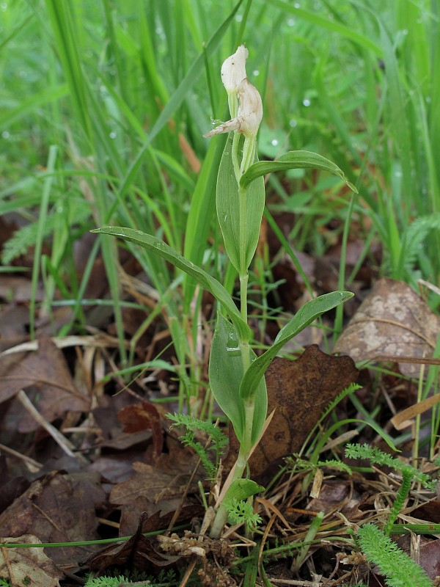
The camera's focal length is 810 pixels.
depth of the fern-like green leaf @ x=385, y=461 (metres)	0.291
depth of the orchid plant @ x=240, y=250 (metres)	0.270
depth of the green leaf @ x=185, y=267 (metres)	0.254
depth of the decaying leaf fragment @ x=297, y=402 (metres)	0.319
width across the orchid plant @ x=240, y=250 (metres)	0.087
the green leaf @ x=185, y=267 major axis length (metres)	0.055
